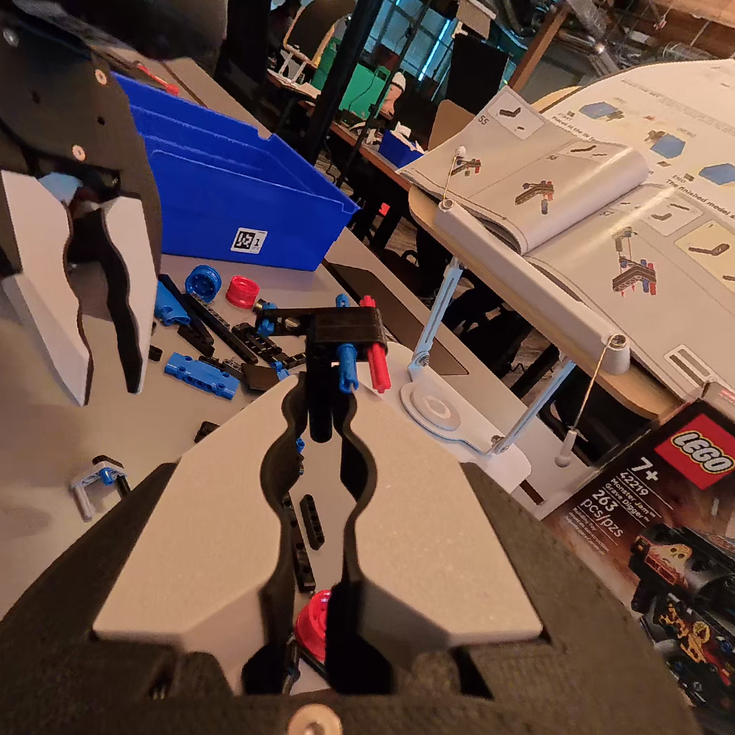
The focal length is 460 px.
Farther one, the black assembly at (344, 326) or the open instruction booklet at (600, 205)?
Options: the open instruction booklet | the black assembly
the open instruction booklet
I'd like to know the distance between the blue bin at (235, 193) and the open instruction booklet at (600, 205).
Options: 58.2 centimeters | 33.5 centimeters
33.5 centimeters
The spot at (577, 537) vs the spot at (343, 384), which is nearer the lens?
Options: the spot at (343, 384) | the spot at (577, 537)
the spot at (343, 384)
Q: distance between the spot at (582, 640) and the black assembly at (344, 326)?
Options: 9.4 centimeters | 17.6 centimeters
9.4 centimeters
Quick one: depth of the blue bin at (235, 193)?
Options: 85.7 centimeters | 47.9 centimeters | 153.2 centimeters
47.9 centimeters
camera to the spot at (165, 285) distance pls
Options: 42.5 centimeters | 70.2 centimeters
42.5 centimeters
